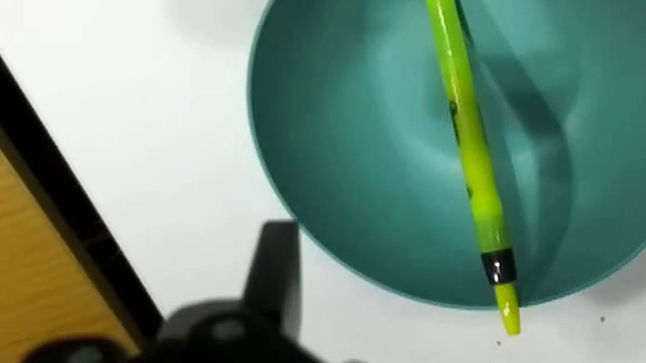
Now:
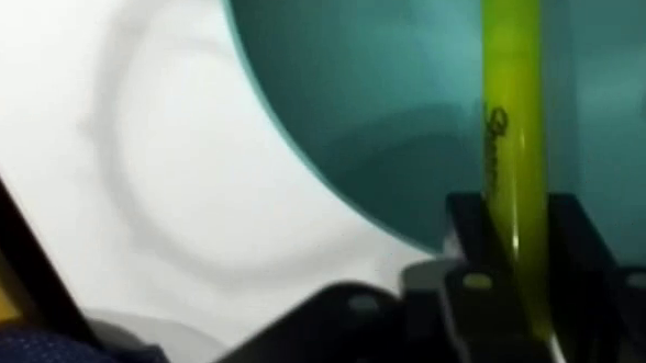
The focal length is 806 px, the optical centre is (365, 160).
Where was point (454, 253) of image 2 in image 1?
on the gripper
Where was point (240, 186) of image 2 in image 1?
hidden
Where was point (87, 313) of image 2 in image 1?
hidden
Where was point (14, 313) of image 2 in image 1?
[136, 348]
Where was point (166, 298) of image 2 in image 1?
hidden
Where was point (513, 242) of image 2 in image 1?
on the gripper
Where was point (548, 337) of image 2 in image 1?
on the gripper
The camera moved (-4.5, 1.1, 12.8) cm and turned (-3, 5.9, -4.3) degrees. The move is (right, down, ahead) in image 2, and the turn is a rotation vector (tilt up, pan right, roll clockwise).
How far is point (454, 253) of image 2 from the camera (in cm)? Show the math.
Same point in image 1: it moves with the camera, so can't triangulate
Estimated depth: about 14.8 cm
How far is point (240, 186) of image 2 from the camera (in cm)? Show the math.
Same point in image 1: hidden, so can't triangulate
Estimated depth: about 29.7 cm
